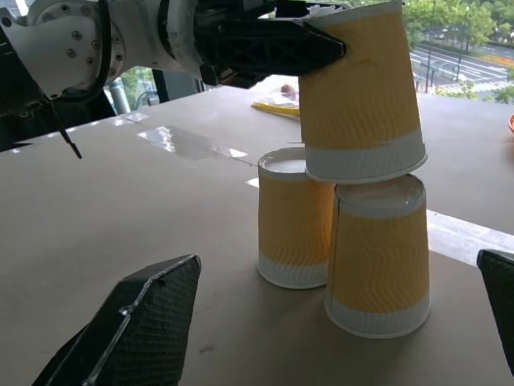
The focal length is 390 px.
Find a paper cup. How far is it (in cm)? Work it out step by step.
Position in the image: (360, 122)
Edge pixels: (341, 11), (369, 181)
Size in the image = sqrt((369 - 341)^2 + (181 - 11)^2) = 172 px
Real size: about 8.5 cm
Depth = focal length * real size / size in the image = 390 * 8.5 / 172 = 19.3 cm
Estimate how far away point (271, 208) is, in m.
0.27
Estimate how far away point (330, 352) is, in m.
0.23
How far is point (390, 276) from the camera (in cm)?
22.4
